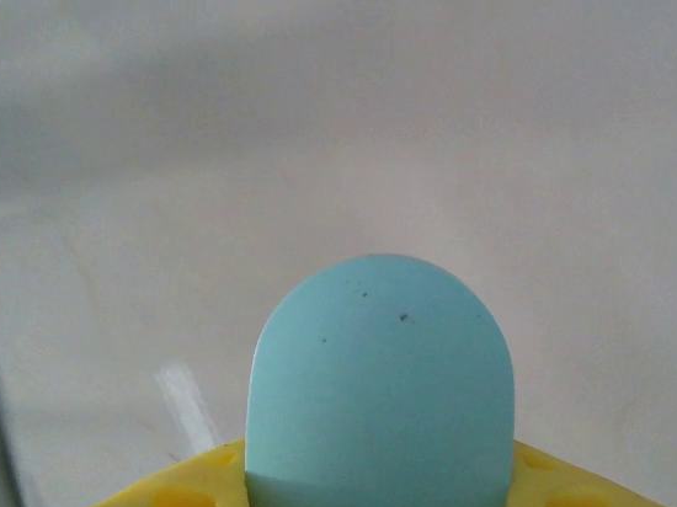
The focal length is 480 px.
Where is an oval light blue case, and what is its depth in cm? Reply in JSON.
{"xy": [382, 403], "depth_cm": 6.8}
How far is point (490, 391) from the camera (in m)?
0.073
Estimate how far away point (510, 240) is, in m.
0.217
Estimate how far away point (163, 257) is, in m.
0.238
